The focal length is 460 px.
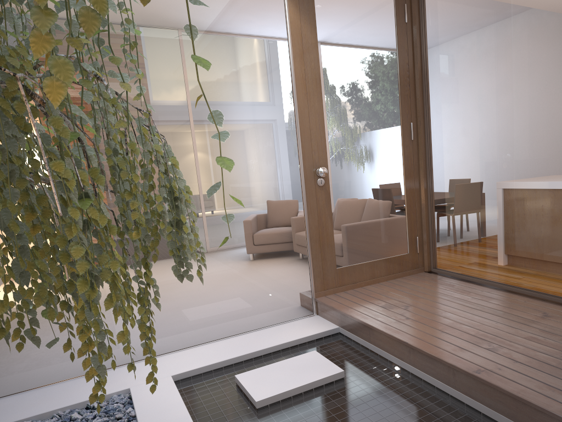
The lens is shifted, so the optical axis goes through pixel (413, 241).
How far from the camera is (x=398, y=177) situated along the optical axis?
13.0 feet

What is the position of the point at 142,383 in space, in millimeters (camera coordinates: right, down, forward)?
(-1523, 808, 2648)

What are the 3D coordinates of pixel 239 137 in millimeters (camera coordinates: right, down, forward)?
(-1191, -722, 3171)

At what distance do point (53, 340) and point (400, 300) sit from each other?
97.2 inches

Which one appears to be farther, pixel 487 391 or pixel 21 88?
pixel 487 391

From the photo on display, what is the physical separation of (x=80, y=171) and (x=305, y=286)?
291 cm

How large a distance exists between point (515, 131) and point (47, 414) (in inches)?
125

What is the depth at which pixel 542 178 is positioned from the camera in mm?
3083

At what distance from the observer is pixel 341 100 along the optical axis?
11.8 feet

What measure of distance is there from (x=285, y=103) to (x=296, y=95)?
0.34 feet

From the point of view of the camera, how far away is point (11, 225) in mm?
653

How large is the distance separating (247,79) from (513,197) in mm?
2038

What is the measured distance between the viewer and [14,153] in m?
0.67

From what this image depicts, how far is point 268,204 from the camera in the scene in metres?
3.34

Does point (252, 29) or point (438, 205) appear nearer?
point (252, 29)

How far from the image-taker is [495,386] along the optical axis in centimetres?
205

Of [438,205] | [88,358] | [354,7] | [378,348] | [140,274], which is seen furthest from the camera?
[438,205]

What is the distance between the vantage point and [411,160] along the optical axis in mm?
4016

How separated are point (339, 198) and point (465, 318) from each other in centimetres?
145

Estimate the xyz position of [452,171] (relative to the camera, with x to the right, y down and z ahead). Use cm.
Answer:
(33, -58, 381)

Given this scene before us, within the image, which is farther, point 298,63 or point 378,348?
point 298,63

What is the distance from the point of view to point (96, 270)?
751mm

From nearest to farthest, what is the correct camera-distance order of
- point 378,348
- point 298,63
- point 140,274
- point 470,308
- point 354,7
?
point 140,274 < point 378,348 < point 470,308 < point 298,63 < point 354,7
